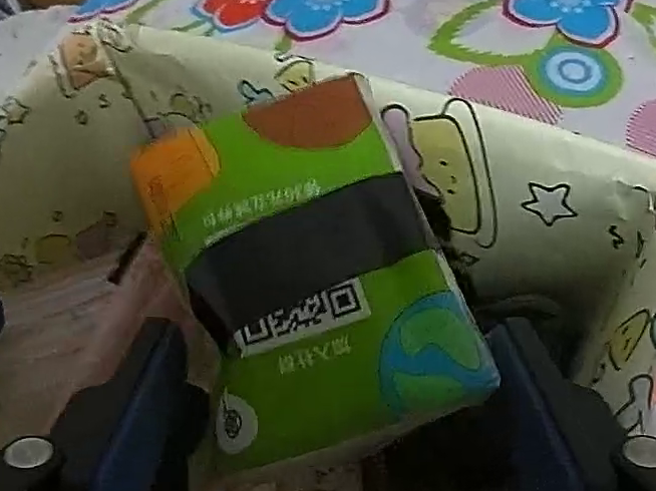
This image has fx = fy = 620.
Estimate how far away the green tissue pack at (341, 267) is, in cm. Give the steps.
Actual span ≈ 4.7 cm
Edge pixels: (198, 315), (434, 237)
Span in the image = sqrt((434 - 198)^2 + (315 - 237)^2) = 249 px
Depth = focal length * actual span / span in the image = 620 * 4.7 / 249 = 11.7 cm
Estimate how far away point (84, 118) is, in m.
0.203
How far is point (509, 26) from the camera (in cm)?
31.5
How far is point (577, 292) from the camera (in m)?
0.160
